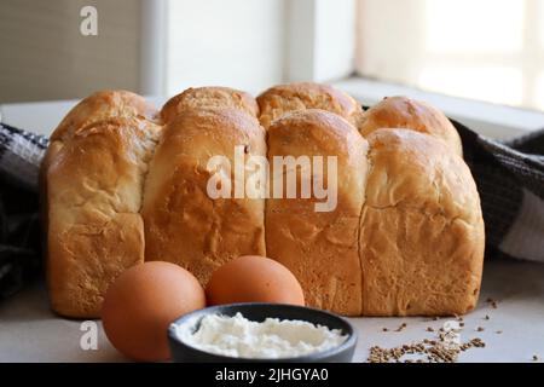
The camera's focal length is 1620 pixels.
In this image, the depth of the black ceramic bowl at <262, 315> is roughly 73cm.
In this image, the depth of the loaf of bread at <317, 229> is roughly 82cm.
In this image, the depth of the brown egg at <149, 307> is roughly 74cm.
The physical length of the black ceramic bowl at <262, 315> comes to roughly 8cm.
